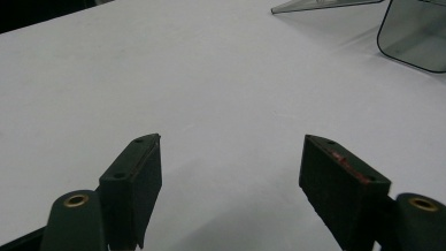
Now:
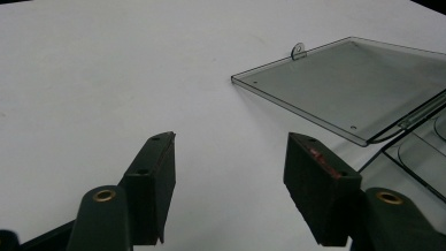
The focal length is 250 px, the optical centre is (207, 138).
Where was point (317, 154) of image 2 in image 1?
on the gripper
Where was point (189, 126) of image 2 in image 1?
[245, 38]
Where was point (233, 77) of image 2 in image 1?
[273, 10]
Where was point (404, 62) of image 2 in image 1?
out of view
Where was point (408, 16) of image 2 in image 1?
out of view
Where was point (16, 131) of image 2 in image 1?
[132, 56]
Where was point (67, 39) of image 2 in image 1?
[144, 12]
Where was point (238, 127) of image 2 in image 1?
[282, 33]
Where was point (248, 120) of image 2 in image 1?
[289, 29]
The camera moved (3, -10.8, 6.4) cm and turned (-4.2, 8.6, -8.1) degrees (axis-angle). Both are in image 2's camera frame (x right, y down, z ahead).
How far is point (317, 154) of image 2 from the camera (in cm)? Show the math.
In image 1: it moves with the camera, so can't triangulate
Depth by eye ≈ 8.3 cm
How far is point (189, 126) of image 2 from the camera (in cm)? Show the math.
In image 1: (245, 38)
Lens distortion: small
Without the rotation = (245, 38) rotated by (4.2, -8.6, 8.1) degrees = (223, 22)
Shift in y = 22 - 126 = -104 px
Pixels from centre = 22 - 138 = -116 px
Depth = (focal length · move down - pixels from centre · move ahead) / shift = (250 · (-10.8) - (-116) · 6.4) / (-104) = (-2700 - (-742.4)) / (-104) = -1957.6 / (-104) = 18.8 cm
